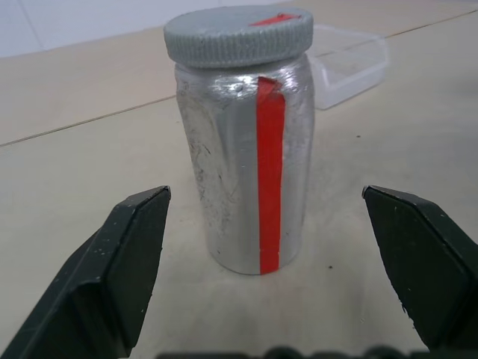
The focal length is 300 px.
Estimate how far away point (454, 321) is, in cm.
6.3
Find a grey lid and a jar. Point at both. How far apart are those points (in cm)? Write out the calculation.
Grey lid: pixel (239, 34), depth ≈ 7.8 cm
Jar: pixel (246, 149), depth ≈ 9.7 cm
Offset across the image ≈ 2.9 cm
Depth offset = 9.7 − 7.8 = 1.9 cm
Straight-line distance = √(offset across the image² + depth offset²) = √(2.9² + 1.9²) = 3.5 cm
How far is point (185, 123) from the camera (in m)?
0.107
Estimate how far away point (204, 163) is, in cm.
11.1
